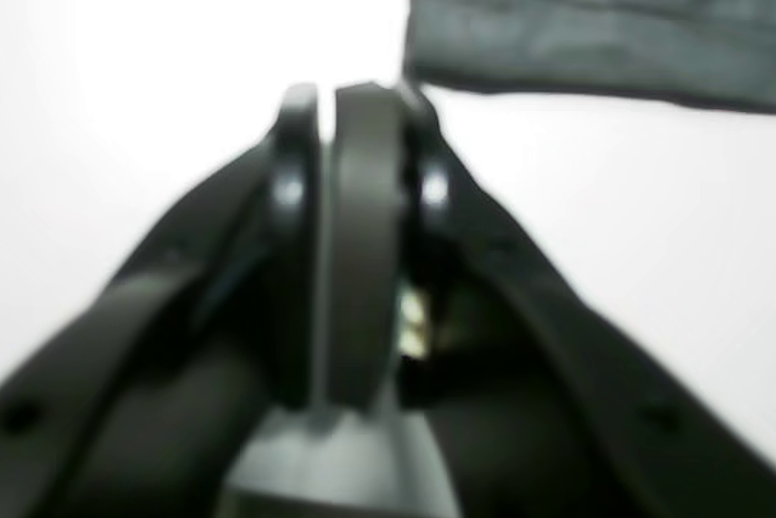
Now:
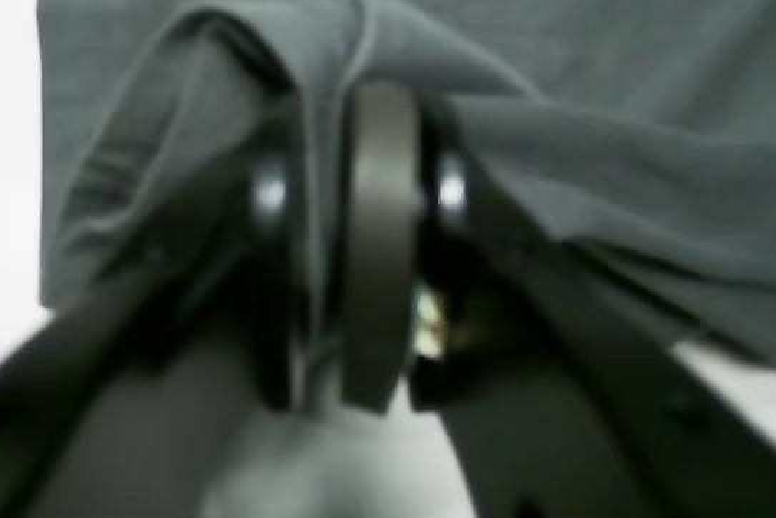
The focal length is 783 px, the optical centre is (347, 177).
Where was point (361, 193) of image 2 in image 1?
moved
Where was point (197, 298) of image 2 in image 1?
on the gripper
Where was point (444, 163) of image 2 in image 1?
on the gripper
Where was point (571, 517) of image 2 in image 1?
on the gripper
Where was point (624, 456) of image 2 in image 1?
on the gripper
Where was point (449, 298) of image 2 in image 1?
on the gripper
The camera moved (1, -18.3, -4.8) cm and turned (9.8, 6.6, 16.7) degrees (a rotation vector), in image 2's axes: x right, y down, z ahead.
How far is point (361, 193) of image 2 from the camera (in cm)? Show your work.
Same point in image 1: it moved, so can't triangulate
Depth ≈ 9.6 cm
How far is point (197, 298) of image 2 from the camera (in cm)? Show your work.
Same point in image 1: it moves with the camera, so can't triangulate
Depth ≈ 8.3 cm
